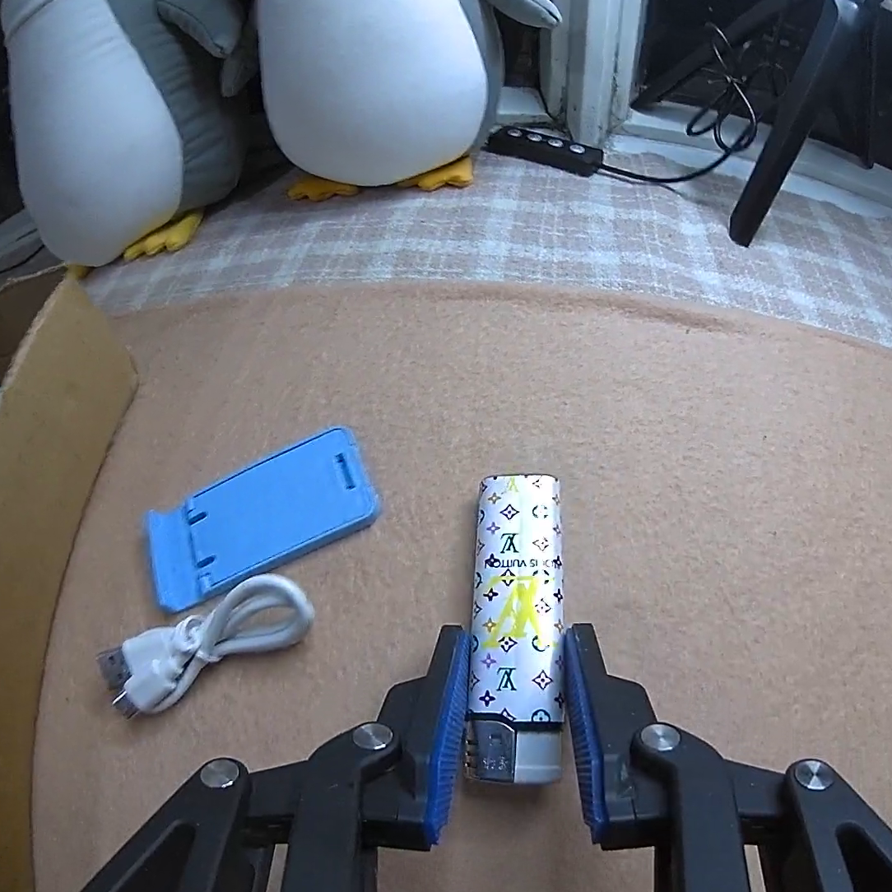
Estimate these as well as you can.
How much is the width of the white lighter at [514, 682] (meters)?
0.022 m

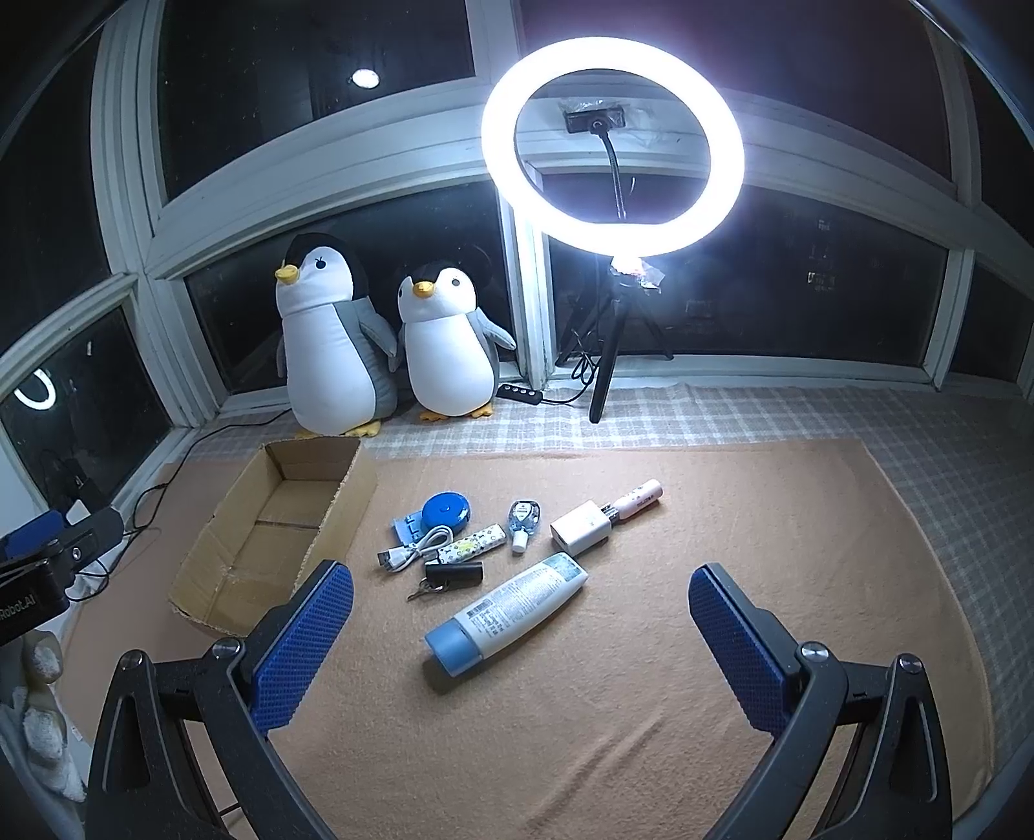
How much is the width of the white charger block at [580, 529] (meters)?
0.052 m

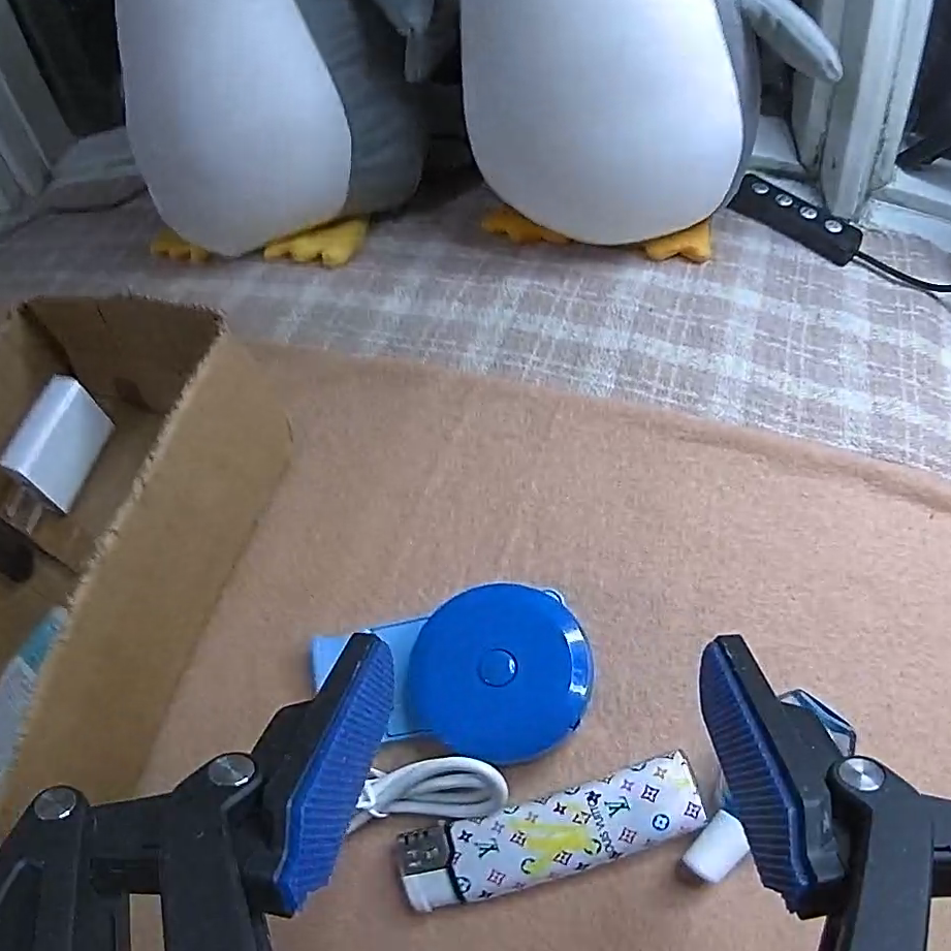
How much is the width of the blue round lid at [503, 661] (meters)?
0.049 m

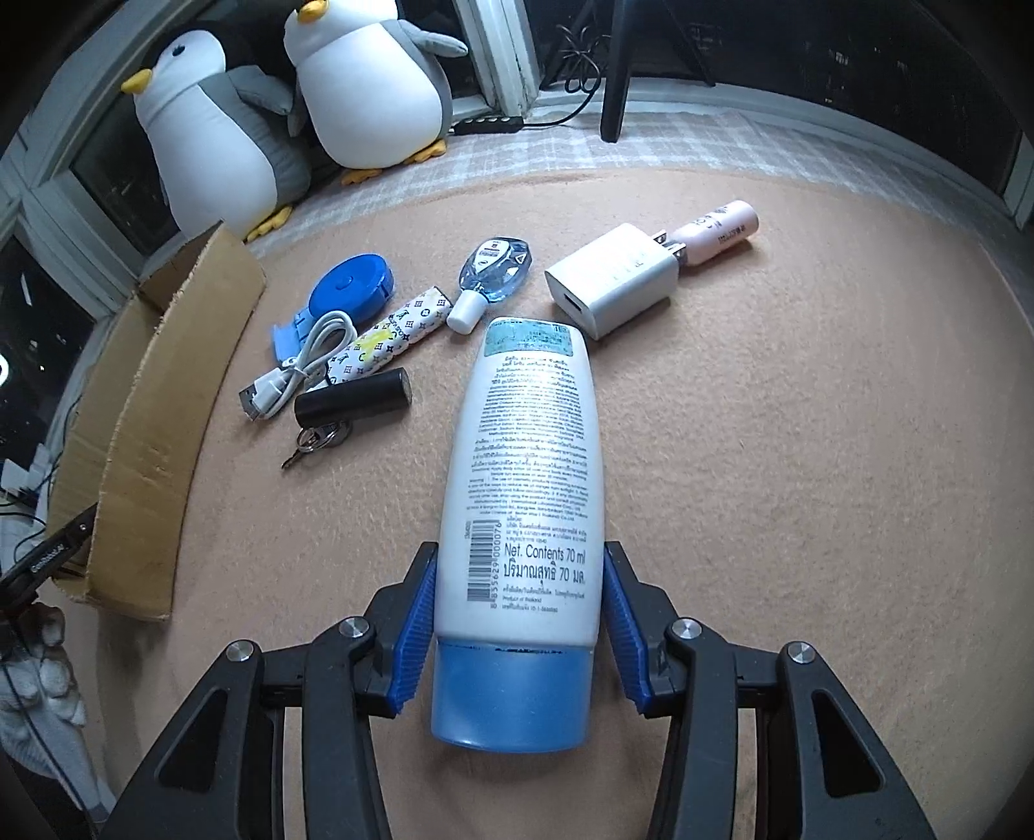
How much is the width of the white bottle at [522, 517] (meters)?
0.045 m

